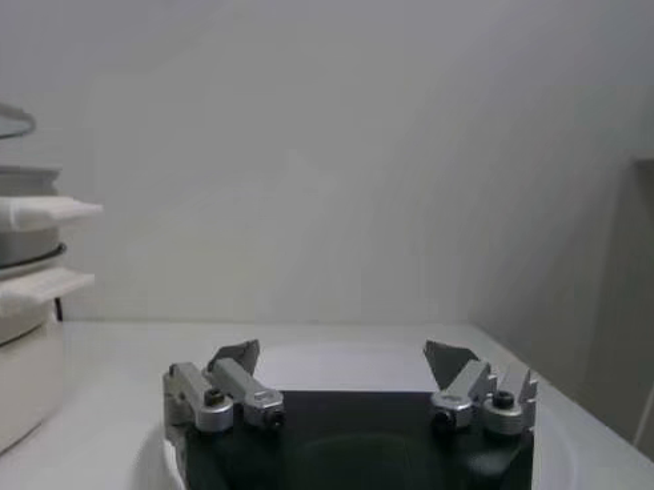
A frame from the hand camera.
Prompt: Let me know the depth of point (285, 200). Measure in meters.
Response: Measured from the camera, point (285, 200) is 0.66 m away.

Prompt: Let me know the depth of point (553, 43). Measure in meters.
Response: Measured from the camera, point (553, 43) is 0.65 m away.

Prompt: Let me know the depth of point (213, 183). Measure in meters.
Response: Measured from the camera, point (213, 183) is 0.64 m away.

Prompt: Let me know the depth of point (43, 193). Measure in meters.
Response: Measured from the camera, point (43, 193) is 0.35 m away.

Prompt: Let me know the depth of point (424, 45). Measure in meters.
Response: Measured from the camera, point (424, 45) is 0.64 m away.

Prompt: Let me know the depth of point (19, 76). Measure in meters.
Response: Measured from the camera, point (19, 76) is 0.60 m away.

